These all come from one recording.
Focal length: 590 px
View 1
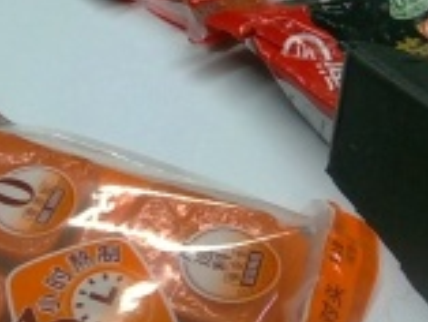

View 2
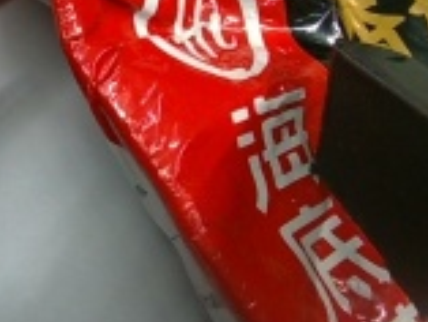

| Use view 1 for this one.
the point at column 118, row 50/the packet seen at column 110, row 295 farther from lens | the point at column 118, row 50 |
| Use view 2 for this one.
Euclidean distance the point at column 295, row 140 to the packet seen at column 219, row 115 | 0.5 inches |
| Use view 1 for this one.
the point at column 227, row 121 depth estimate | 12.2 inches |
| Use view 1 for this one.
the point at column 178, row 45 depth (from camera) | 14.1 inches |
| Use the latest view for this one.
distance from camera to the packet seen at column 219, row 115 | 3.8 inches |
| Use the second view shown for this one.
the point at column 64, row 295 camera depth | 4.0 inches |
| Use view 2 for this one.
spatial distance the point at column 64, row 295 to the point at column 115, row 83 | 1.5 inches |
